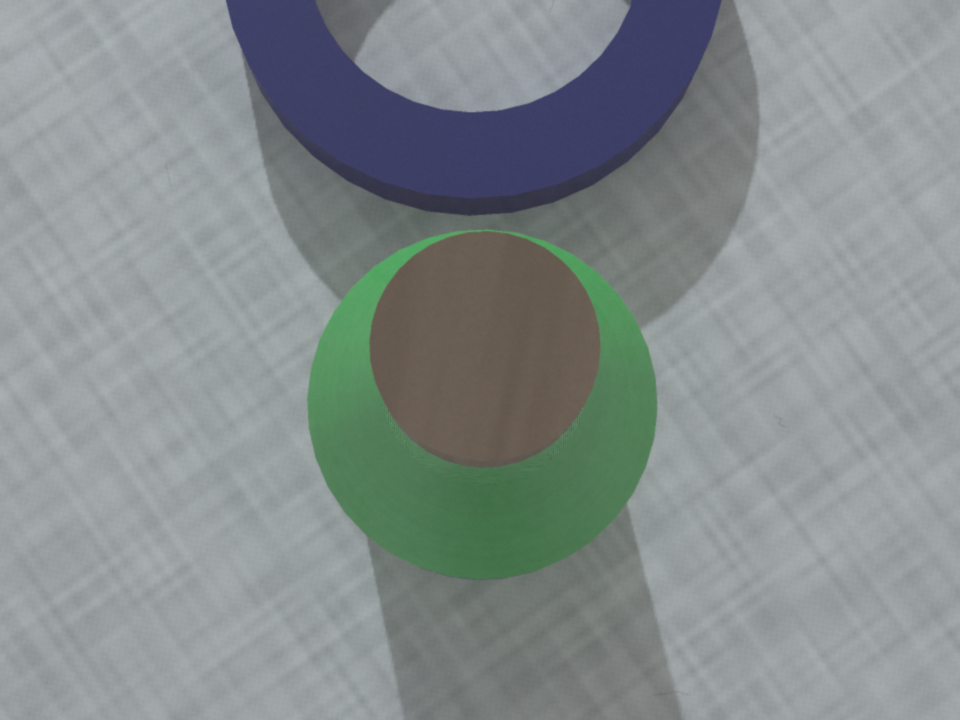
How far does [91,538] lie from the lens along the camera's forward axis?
51.6cm

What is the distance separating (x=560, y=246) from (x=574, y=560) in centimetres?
7.4

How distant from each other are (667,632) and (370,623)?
69 millimetres

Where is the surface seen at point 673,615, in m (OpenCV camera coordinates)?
(0.045, 0.059, 0.515)

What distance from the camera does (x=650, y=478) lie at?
1.699 ft

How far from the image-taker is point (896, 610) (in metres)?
0.515

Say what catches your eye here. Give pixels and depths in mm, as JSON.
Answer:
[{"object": "bottle", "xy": [482, 404], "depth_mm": 288}]

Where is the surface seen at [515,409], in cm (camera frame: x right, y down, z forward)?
(0.5, 0.6, 28.8)

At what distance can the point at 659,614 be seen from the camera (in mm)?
515

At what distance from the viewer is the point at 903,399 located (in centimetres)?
52.0

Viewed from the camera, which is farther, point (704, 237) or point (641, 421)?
point (704, 237)

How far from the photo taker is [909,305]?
0.522 m

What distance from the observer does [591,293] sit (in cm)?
36.9

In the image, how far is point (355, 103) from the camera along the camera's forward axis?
50.2 cm

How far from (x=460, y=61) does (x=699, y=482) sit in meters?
0.114

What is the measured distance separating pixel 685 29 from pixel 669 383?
0.082 metres

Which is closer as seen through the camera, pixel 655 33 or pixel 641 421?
pixel 641 421
